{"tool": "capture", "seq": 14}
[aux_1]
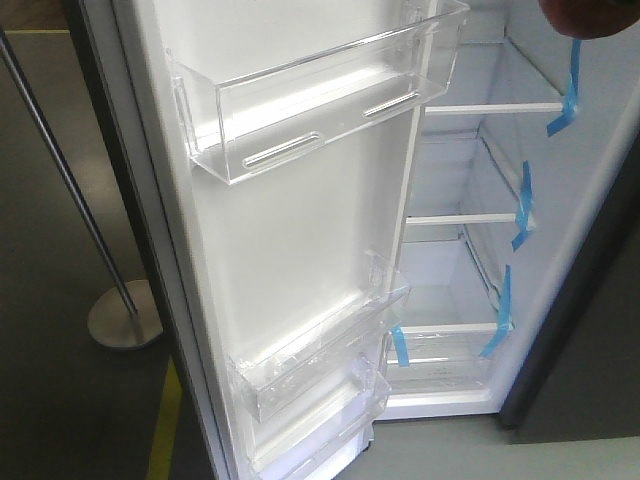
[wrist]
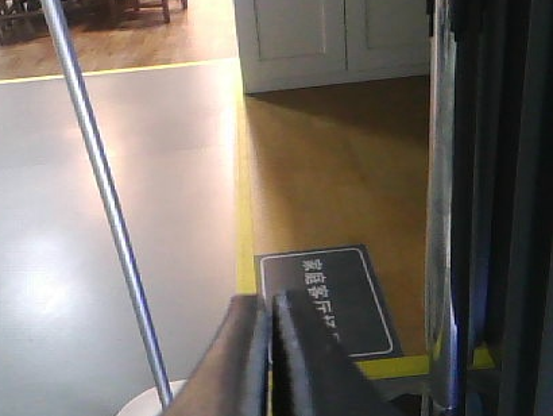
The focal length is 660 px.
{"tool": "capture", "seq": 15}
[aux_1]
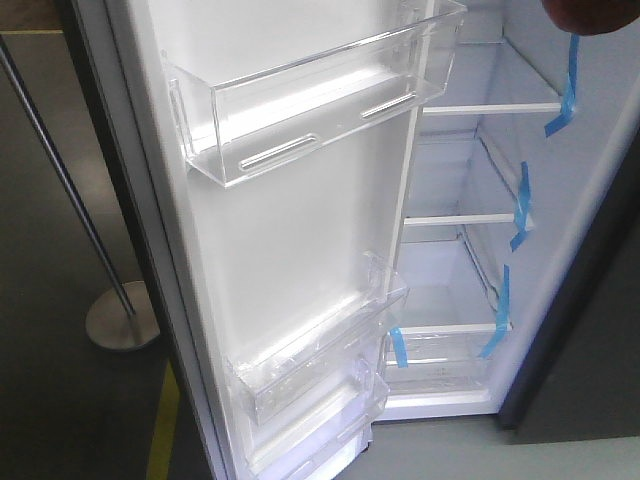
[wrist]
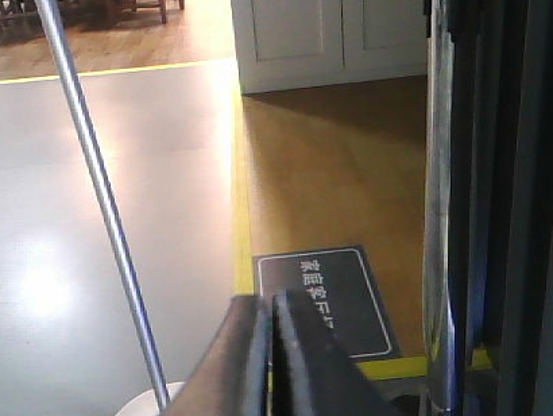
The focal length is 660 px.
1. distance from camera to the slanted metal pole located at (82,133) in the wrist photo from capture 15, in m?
0.93 metres
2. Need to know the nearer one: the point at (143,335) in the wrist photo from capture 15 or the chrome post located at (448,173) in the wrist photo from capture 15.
the chrome post located at (448,173) in the wrist photo from capture 15
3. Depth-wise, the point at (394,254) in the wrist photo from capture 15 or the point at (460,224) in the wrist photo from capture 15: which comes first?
the point at (460,224) in the wrist photo from capture 15
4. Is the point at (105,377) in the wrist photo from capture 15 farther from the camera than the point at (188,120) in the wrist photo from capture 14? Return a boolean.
false
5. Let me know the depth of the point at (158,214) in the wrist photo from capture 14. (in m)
2.05 metres
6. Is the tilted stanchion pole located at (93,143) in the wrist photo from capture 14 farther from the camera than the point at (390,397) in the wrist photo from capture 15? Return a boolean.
false
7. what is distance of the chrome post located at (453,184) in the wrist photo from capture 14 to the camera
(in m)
0.93 metres
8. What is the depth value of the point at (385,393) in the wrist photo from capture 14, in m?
1.33 metres
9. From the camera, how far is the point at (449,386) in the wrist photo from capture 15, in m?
1.09 metres
